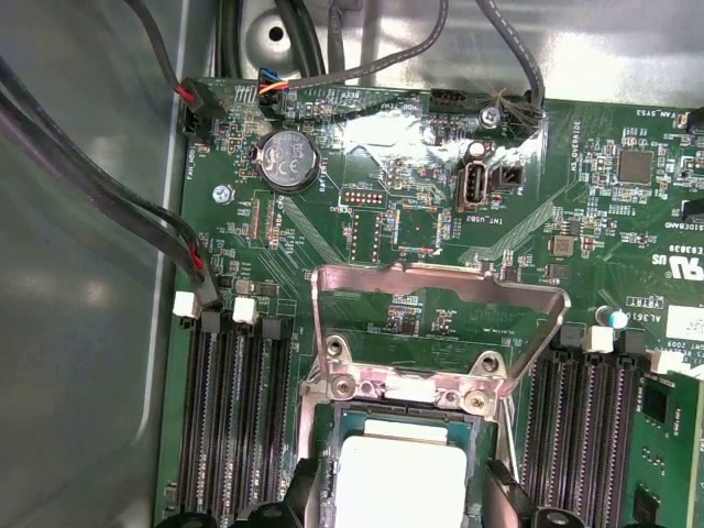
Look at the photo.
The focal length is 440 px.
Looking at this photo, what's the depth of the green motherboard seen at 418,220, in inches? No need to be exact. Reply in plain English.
The distance from the camera to the green motherboard seen at 418,220 is 6 inches.

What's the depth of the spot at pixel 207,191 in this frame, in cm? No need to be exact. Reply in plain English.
In this image, the depth of the spot at pixel 207,191 is roughly 16 centimetres.

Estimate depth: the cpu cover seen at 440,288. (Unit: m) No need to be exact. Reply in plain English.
The estimated depth of the cpu cover seen at 440,288 from the camera is 0.16 metres.

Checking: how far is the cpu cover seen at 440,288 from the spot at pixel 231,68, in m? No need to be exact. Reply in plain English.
The segment joining the cpu cover seen at 440,288 and the spot at pixel 231,68 has a length of 0.11 metres.

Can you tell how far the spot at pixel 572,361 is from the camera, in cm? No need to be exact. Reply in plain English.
The spot at pixel 572,361 has a depth from the camera of 15 centimetres.

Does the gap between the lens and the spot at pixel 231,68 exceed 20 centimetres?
no

